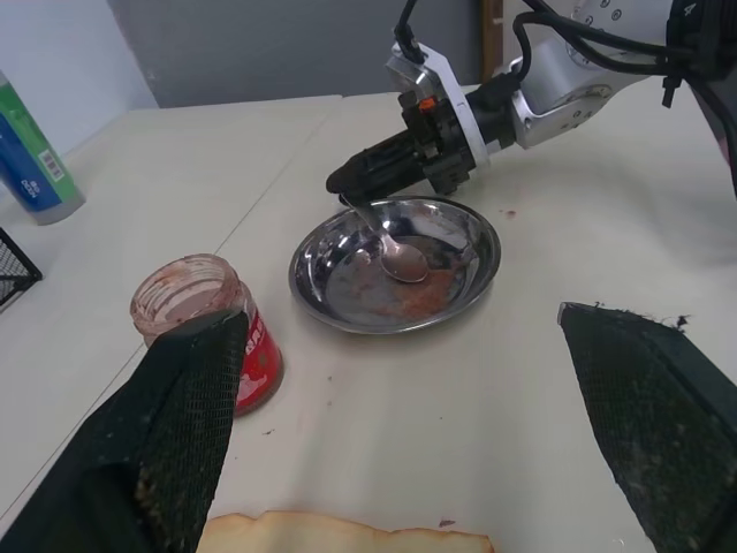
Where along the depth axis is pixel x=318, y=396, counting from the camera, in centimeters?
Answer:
25.7 centimeters
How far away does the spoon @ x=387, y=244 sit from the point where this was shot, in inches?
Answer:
13.1 inches
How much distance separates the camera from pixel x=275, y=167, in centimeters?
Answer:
49.6 centimeters
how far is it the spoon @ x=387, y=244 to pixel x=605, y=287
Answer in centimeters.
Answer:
14.6 centimeters
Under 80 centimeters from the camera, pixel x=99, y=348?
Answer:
Yep
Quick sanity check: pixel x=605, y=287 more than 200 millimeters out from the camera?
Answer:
Yep
